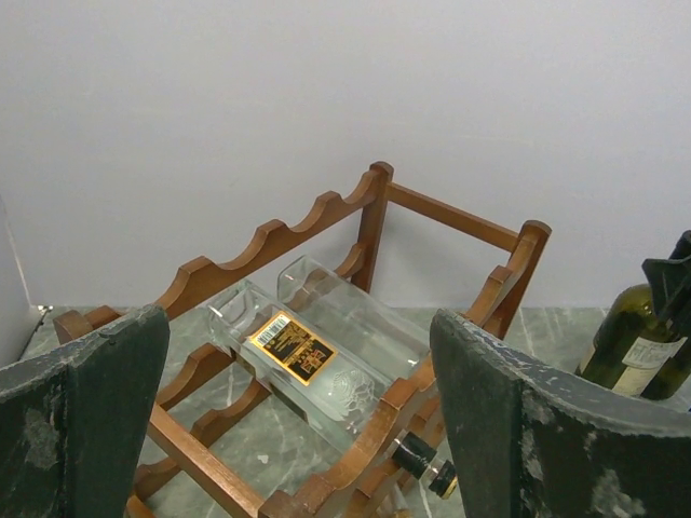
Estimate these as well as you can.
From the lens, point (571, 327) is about 81.4 centimeters away.
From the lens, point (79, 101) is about 55.1 centimeters away.
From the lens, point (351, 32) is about 55.8 centimeters away.
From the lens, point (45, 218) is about 62.7 centimeters away.
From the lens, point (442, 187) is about 69.6 centimeters away.
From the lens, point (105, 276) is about 69.1 centimeters away.
